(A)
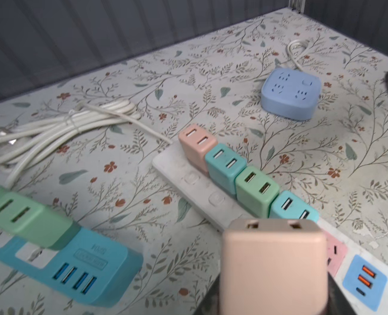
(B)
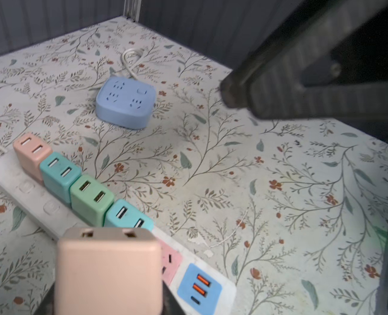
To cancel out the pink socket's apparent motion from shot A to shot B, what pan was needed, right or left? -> left
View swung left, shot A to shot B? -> no
